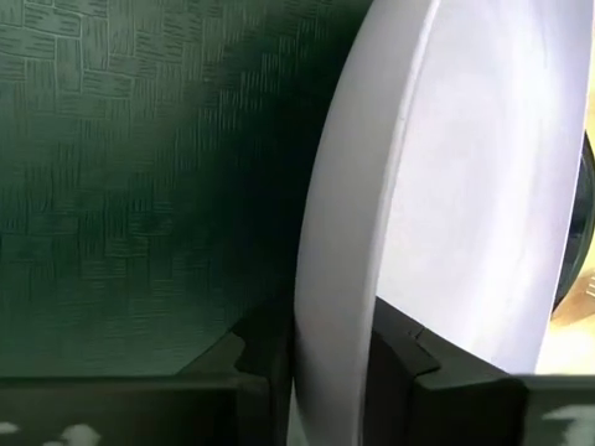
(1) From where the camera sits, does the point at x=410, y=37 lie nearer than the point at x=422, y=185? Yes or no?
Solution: Yes
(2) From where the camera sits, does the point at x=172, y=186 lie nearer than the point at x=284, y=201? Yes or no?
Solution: Yes
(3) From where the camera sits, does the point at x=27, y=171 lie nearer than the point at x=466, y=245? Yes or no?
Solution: Yes
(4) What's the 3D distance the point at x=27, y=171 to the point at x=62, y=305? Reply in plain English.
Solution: roughly 5.1 centimeters
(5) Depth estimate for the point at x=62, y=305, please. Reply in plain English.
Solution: 14.6 centimeters, roughly.
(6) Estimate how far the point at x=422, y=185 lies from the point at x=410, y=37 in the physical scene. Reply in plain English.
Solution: Straight line: 10.2 centimeters.
